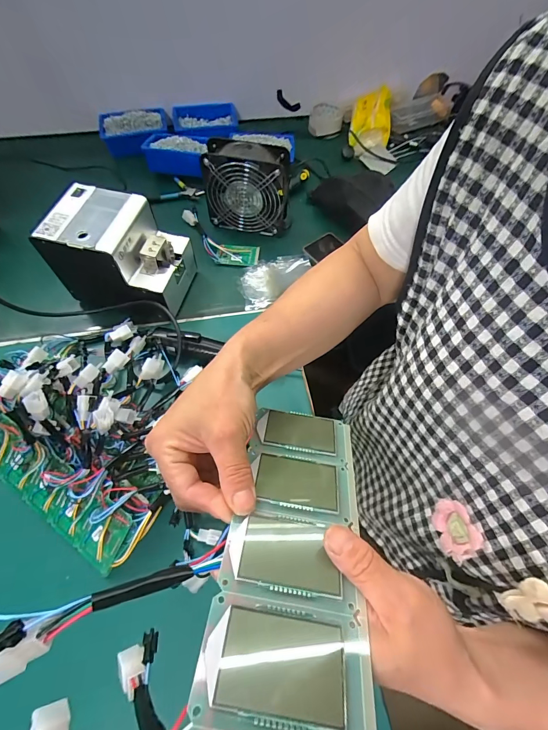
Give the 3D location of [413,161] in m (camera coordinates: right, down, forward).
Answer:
(0.324, -0.472, 0.776)

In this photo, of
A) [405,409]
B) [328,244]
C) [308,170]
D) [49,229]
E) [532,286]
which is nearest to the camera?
[532,286]

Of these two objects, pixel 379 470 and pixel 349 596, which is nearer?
pixel 349 596

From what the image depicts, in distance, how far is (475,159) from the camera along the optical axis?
0.647ft

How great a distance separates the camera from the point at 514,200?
177mm

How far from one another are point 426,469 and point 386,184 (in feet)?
1.88

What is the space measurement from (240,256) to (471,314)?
0.51 meters

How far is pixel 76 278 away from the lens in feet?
1.73

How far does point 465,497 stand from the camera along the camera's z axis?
0.721 feet

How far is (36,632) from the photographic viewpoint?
15.3 cm

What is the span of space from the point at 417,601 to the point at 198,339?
0.42 m

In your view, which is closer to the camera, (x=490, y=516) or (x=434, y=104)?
(x=490, y=516)

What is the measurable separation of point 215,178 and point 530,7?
56.70 inches

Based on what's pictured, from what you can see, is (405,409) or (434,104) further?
(434,104)

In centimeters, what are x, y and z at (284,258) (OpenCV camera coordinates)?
(1.8, -19.4, 60.9)

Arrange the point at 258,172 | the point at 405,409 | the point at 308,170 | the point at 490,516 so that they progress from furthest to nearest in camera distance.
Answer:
the point at 308,170 → the point at 258,172 → the point at 405,409 → the point at 490,516

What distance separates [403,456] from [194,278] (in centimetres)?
48.9

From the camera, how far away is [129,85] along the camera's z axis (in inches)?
36.58

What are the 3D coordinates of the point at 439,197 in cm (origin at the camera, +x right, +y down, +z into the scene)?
(10.8, -11.0, 21.9)

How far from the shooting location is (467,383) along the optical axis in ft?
0.66

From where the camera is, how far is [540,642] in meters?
0.20

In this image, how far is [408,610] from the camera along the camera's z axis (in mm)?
167

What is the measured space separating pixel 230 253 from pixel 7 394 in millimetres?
419
